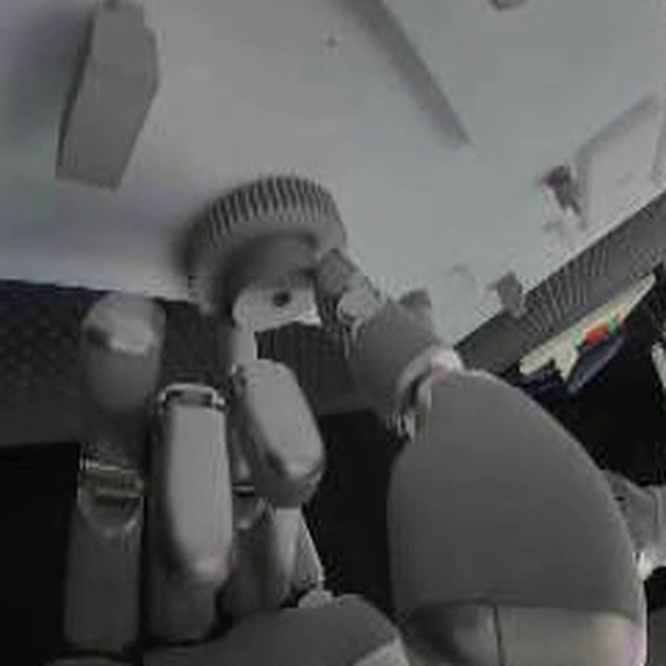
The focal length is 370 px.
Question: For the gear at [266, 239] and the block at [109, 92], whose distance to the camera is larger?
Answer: The gear.

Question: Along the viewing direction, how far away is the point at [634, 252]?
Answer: 39.0 cm.

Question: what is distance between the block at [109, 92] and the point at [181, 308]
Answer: 11.3 cm.

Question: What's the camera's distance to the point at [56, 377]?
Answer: 14.9 cm.

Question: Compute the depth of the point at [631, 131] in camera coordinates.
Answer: 14.5 cm.

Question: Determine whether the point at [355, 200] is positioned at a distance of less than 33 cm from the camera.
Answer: Yes.

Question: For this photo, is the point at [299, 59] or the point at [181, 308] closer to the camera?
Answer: The point at [299, 59].

